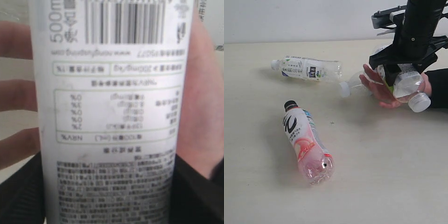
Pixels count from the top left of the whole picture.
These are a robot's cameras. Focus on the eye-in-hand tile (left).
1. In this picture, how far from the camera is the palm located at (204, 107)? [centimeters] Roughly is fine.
About 15 centimeters.
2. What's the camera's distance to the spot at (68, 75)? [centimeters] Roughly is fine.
About 7 centimeters.
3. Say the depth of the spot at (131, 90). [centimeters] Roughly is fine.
About 8 centimeters.
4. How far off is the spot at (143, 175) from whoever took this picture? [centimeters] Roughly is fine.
About 9 centimeters.
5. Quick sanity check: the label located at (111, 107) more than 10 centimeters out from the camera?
No.
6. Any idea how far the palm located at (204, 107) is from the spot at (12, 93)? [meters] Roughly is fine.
About 0.12 meters.
